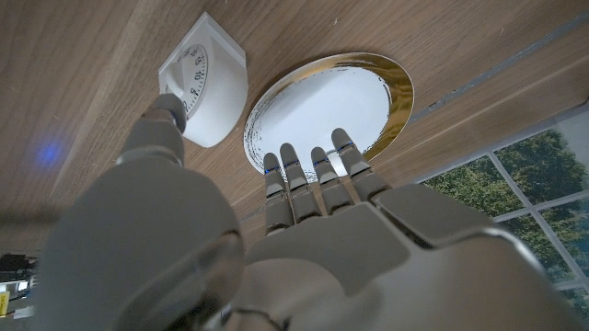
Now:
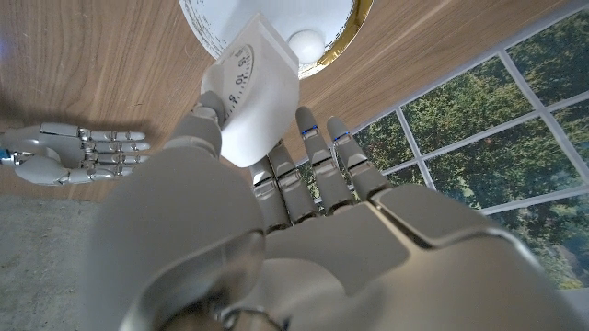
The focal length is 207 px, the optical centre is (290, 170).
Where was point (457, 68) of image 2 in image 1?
[455, 161]
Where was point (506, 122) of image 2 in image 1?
[503, 215]
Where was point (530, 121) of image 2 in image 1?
[523, 217]
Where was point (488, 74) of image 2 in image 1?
[481, 170]
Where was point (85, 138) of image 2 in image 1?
hidden
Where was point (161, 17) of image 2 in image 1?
[220, 147]
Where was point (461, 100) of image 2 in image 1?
[461, 189]
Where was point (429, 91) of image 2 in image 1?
[432, 177]
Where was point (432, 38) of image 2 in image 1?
[437, 146]
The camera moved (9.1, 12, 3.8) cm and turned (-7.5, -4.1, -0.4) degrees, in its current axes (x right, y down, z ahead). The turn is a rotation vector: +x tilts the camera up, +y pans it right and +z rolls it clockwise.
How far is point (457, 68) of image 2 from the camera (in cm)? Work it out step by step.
Same point in image 1: (455, 161)
Lens distortion: small, but non-square pixels can throw off triangulation
Depth ≈ 44.4 cm
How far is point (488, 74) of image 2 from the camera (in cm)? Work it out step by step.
Same point in image 1: (481, 170)
Lens distortion: small, but non-square pixels can throw off triangulation
Depth ≈ 41.7 cm
